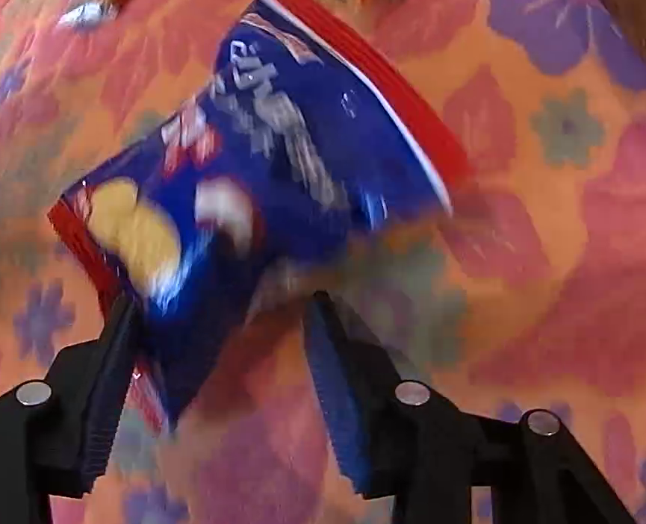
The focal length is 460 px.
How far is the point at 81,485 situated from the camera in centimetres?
6.0

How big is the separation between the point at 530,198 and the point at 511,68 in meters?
0.05

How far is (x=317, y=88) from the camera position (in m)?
0.10

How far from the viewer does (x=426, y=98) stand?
139 millimetres

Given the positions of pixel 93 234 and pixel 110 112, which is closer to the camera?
pixel 93 234

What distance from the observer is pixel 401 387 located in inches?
3.24

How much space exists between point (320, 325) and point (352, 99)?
0.161 ft

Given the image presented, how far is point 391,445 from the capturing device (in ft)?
0.24

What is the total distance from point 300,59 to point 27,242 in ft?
0.42

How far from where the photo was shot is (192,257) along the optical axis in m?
0.10

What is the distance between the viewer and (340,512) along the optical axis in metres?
0.10

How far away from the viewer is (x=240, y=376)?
12.1 cm

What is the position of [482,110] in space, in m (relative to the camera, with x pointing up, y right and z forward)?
(0.045, 0.052, 0.133)

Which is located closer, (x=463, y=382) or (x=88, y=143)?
(x=463, y=382)

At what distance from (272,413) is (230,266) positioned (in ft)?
0.15

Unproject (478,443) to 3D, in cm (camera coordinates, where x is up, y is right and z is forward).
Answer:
(-3.2, 2.9, 7.5)

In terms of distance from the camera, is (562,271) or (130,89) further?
(130,89)

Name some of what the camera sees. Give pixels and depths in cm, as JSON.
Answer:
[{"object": "blue-and-red foil snack bag", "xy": [260, 157], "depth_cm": 9.8}]
